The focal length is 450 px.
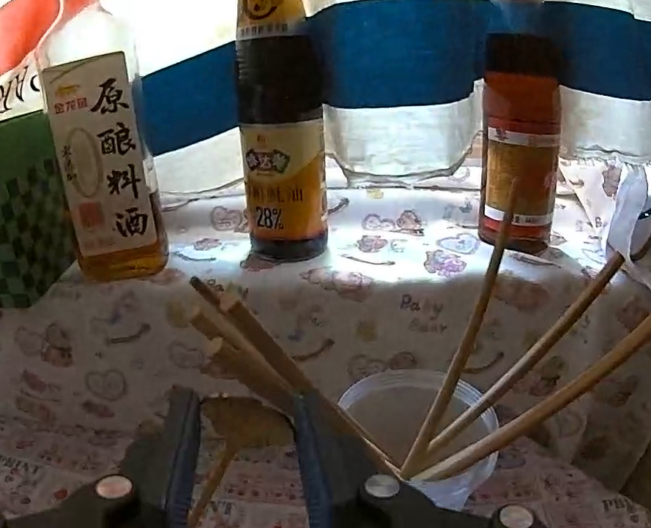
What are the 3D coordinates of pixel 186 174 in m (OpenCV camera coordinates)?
(-0.107, -0.071, 0.334)

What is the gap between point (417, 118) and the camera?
0.808 ft

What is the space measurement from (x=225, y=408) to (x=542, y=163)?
28.0cm

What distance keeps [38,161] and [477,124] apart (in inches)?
12.71

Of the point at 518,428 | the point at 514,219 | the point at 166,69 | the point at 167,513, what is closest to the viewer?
the point at 167,513

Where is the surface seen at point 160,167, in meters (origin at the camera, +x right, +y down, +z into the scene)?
(-0.126, -0.077, 0.328)

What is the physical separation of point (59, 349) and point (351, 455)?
29.4cm

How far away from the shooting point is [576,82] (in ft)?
0.885

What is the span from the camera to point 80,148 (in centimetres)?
25.6

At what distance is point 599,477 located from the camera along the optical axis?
363mm

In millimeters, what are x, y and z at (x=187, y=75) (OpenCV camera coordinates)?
(-94, -137, 291)

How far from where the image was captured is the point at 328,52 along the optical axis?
0.838ft

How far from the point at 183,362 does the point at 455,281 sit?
7.92 inches

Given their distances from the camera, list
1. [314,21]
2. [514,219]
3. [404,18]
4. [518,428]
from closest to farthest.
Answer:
[518,428], [404,18], [314,21], [514,219]

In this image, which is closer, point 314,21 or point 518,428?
point 518,428

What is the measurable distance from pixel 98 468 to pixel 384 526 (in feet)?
1.063

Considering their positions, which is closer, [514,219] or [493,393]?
[493,393]

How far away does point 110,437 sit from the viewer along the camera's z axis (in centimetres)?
33.8

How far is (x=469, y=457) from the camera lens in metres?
0.206

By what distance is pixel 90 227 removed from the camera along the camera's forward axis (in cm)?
28.0

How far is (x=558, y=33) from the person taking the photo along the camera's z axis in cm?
26.2

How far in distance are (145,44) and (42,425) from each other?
0.349m

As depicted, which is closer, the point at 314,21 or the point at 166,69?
the point at 314,21
